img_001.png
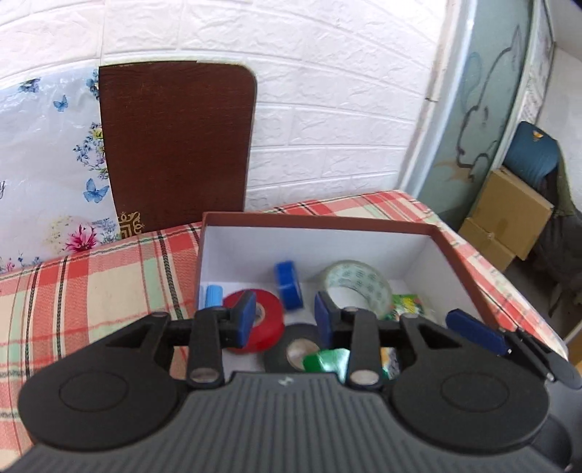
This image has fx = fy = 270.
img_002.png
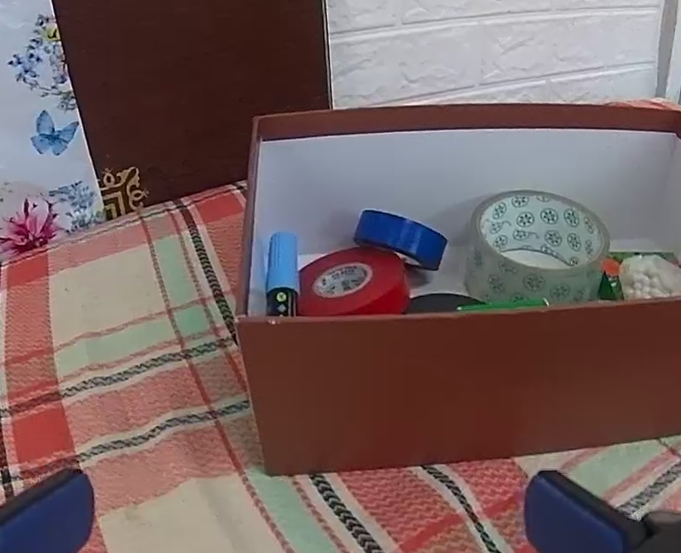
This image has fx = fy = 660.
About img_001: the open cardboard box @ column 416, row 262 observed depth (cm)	33.6
